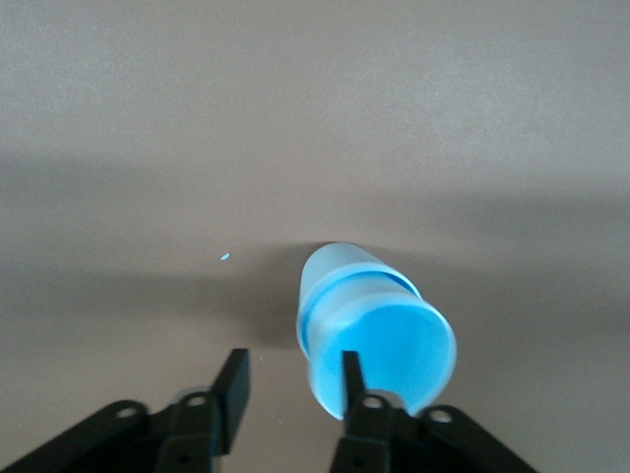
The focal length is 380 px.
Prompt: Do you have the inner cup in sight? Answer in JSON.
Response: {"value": true}

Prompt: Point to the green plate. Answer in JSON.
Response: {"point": null}

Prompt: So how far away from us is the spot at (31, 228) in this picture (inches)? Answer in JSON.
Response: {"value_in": 10.4}

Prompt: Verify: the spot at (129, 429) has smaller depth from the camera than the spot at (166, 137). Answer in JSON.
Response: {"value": true}

